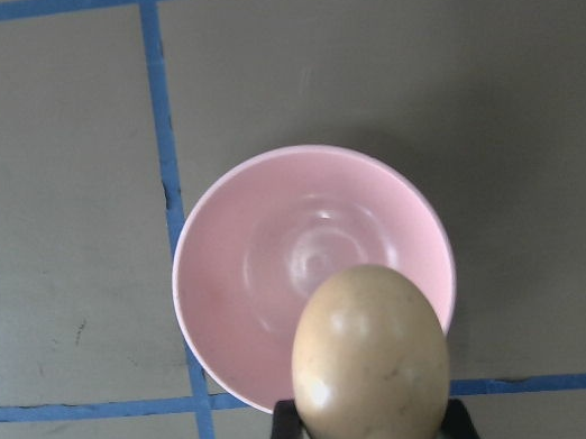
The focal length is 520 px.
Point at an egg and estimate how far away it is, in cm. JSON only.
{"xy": [371, 356], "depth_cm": 13.9}
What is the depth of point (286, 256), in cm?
29.5
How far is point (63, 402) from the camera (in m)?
0.328
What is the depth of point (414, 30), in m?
0.274
